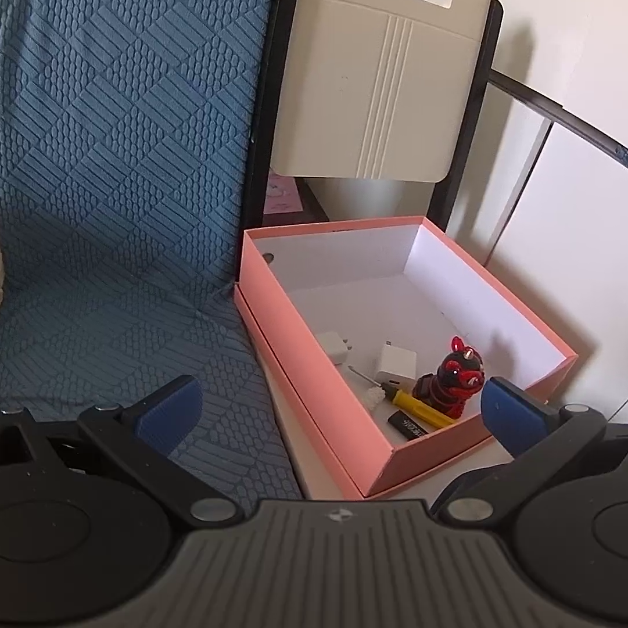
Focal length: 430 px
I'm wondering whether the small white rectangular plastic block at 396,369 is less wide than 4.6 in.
Yes.
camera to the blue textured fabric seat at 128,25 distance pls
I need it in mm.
400 mm from the camera.
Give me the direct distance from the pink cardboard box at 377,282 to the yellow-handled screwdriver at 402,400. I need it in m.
I get 0.246 m.
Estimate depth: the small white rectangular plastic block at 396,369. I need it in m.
Maybe 0.535 m.
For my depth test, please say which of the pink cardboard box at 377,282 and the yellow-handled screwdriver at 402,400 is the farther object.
The pink cardboard box is the farther one.
